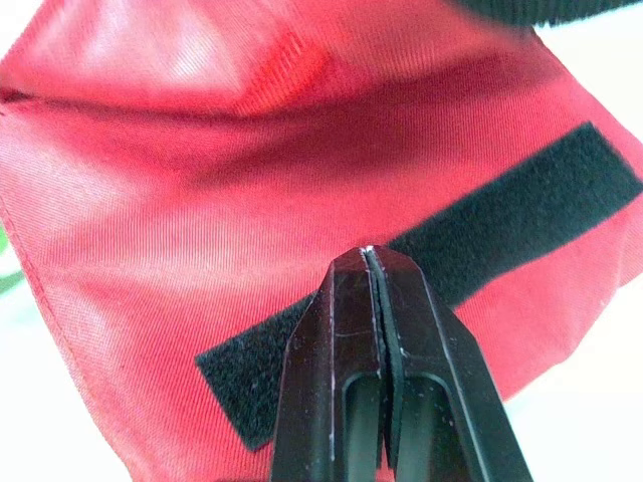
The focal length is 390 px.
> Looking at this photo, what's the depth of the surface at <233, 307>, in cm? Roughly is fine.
10 cm
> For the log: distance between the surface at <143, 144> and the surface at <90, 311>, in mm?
47 mm
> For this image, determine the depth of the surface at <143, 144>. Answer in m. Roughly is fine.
0.11 m
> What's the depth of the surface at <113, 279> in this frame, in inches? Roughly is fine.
4 in
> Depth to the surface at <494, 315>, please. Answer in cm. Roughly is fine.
10 cm
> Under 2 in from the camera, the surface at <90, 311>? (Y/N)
N
